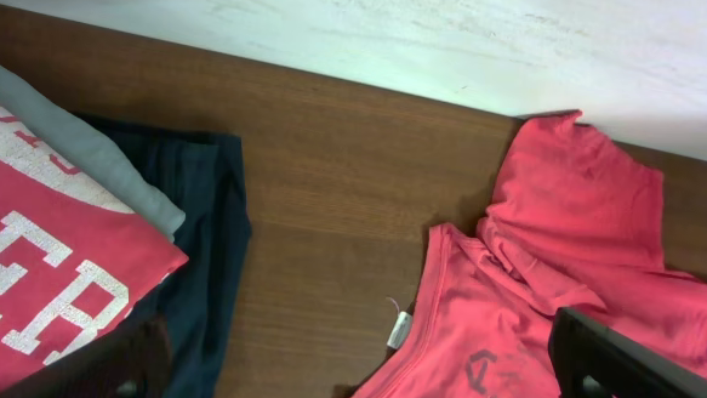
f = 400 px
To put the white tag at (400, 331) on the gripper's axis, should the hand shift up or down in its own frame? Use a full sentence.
In the tool frame, the vertical direction toward the white tag at (400, 331) is down.
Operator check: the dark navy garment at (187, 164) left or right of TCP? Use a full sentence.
Measured against the claw, the dark navy garment at (187, 164) lies left.
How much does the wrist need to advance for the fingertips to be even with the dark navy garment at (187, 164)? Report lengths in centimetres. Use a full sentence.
The forward distance from the fingertips along the gripper's axis to the dark navy garment at (187, 164) is 19.4 centimetres.
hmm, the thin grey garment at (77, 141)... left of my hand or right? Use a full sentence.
From the hand's current position, the thin grey garment at (77, 141) is to the left.
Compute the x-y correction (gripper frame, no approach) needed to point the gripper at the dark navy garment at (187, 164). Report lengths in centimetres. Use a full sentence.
The in-plane displacement from the gripper axis to the dark navy garment at (187, 164) amounts to 12.8 centimetres to the left and 3.6 centimetres down.
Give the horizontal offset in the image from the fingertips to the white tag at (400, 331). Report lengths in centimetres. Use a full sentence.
Taken left-right from the claw, the white tag at (400, 331) is located 3.3 centimetres to the right.
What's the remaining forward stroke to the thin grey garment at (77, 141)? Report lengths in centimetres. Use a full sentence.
The axial distance from the jaws to the thin grey garment at (77, 141) is 16.3 centimetres.
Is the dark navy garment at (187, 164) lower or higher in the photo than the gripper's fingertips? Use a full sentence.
The dark navy garment at (187, 164) is higher in the photo.
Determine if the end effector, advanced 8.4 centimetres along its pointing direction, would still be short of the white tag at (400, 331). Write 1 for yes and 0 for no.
1
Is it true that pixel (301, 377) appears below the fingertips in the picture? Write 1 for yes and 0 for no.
1.
